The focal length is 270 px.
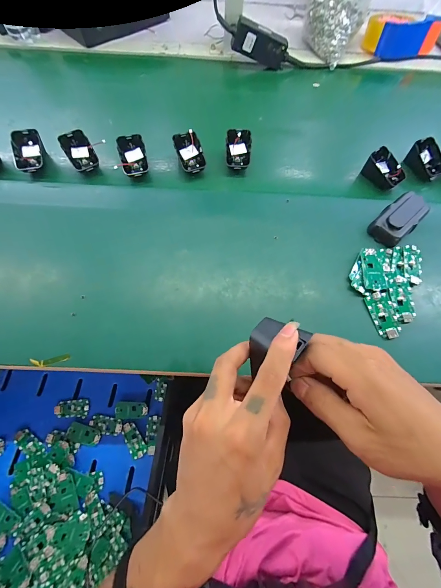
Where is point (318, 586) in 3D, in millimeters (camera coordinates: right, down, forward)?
(118, 350, 325)

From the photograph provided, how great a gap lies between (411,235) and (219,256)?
30.3 centimetres

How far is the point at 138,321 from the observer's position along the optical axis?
1.231 feet

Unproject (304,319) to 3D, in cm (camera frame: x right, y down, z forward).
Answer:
(11.7, 3.6, 38.1)

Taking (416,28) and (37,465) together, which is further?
(416,28)

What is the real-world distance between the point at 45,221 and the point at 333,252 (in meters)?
0.448

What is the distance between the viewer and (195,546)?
0.183 m

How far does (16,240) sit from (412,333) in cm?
58.7

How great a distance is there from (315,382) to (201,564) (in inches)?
5.74

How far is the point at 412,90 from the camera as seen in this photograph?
0.724 meters

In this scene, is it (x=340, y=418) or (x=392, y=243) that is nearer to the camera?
(x=340, y=418)

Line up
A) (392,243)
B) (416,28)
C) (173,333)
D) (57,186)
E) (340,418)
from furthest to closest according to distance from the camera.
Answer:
(416,28), (57,186), (392,243), (173,333), (340,418)

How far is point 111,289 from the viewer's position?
39.0cm

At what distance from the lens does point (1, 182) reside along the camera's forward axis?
18.09 inches

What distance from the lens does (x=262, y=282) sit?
0.400 metres

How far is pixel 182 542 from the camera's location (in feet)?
0.612

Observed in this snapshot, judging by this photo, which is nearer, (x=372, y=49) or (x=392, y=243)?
(x=392, y=243)

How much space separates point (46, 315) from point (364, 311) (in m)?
0.444

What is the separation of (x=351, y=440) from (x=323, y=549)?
29.1 cm

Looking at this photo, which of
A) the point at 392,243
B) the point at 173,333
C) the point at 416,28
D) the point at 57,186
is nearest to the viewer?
the point at 173,333

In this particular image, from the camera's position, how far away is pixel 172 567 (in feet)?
0.616

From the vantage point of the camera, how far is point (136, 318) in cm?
37.8

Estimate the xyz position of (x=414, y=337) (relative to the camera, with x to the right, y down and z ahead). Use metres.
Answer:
(0.268, 0.060, 0.375)
